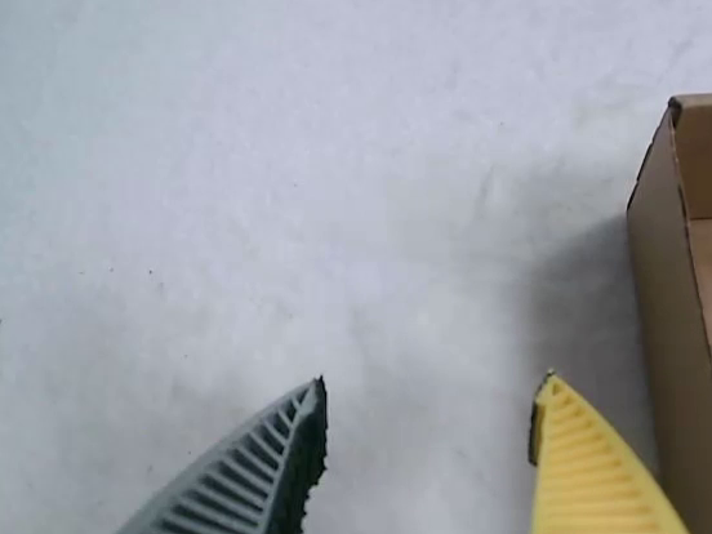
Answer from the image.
Find the distance between the box @ 664,297 and the camera. Tell me briefly.
Answer: 15.4 centimeters from the camera.
How much is the distance from pixel 261,7 to the box @ 664,297? Tell me briefly.
Answer: 22.8 centimeters
how far behind pixel 711,512, depth-wise, is pixel 93,396? Tell me briefly.
Answer: By about 7.6 centimeters.
In this picture, how far from the camera is pixel 604,41? Tell me briefly.
Answer: Depth: 24.1 centimeters.
Which sits in front relative to the camera, pixel 261,7 or pixel 311,395? Tell me briefly.
Answer: Looks like pixel 311,395.
Which of pixel 241,47 and pixel 697,142 is the camera farther from? Answer in a sentence.
Answer: Pixel 241,47 is the farther one.
